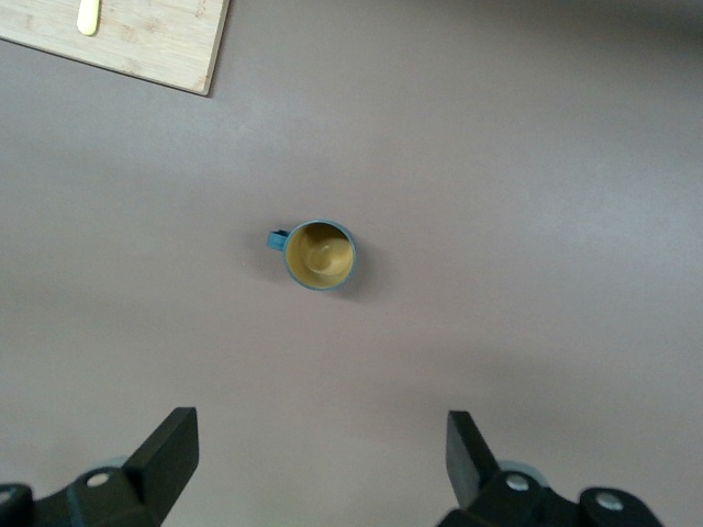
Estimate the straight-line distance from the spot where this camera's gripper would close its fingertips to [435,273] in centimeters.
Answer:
44.4

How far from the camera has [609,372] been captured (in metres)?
0.598

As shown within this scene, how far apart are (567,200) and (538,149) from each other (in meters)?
0.079

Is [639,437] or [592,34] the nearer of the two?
[592,34]

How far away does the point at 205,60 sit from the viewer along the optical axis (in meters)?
0.552

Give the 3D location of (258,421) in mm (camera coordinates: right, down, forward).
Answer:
(-140, 228, 620)

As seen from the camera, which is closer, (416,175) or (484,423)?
(416,175)

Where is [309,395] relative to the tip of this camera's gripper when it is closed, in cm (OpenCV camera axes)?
(-5.4, 12.9, 45.0)

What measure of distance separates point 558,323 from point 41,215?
740 millimetres

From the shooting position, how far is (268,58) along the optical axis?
0.559m

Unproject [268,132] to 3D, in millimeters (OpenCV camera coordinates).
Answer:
(-115, -179, 570)

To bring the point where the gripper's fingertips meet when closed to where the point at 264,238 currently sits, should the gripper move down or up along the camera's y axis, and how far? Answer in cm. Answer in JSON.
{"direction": "up", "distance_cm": 9.6}

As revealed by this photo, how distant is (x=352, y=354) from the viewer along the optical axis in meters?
0.605

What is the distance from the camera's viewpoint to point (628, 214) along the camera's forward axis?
1.876ft

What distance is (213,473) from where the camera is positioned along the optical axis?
2.073 ft

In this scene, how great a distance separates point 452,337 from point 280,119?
0.381 metres

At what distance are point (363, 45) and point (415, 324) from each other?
381 mm

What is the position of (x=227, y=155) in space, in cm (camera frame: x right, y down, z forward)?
(-17.1, -14.9, 57.5)

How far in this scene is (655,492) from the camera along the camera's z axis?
0.615 meters

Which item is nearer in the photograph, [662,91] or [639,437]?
[662,91]

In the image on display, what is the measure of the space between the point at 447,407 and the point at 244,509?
344mm

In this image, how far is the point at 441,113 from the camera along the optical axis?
56.2cm

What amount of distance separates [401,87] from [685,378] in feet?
1.866

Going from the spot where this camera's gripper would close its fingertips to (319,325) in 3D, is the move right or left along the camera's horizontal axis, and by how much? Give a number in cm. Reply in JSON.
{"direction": "left", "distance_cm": 3.9}

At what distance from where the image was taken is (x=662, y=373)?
596mm
